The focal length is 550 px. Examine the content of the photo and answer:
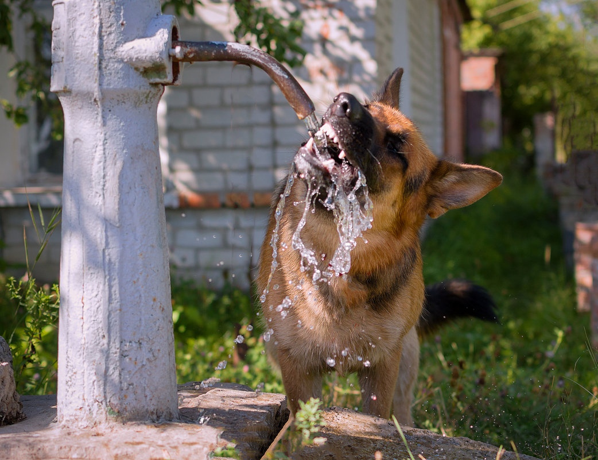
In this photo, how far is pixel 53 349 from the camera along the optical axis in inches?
184

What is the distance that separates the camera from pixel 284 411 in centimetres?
257

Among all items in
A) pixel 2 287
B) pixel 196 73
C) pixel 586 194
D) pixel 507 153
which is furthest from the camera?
pixel 507 153

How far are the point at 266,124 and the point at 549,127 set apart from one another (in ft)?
45.4

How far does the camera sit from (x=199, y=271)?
265 inches

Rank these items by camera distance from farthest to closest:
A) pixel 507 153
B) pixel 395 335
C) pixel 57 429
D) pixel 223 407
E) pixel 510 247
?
1. pixel 507 153
2. pixel 510 247
3. pixel 395 335
4. pixel 223 407
5. pixel 57 429

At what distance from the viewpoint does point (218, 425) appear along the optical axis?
2088 millimetres

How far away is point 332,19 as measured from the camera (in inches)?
243

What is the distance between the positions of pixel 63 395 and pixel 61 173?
18.4ft

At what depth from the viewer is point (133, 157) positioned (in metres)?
1.95

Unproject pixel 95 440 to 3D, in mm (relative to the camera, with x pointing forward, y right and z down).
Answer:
(1824, -671, 694)

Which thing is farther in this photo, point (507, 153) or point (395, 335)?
point (507, 153)

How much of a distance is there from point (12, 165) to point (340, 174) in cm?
581

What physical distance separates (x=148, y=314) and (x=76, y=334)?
25 cm

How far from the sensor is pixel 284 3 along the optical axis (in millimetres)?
6297

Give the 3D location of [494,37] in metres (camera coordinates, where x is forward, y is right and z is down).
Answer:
(23.38, 8.25, -8.14)

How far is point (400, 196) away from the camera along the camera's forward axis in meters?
2.73

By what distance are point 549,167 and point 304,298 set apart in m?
9.99

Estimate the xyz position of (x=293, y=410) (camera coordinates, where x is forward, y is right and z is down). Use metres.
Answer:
(2.69, -0.03, 0.88)

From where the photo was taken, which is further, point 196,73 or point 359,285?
point 196,73

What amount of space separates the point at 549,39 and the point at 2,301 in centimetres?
2288

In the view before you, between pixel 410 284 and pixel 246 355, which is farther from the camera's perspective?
pixel 246 355

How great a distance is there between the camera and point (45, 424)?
6.61ft
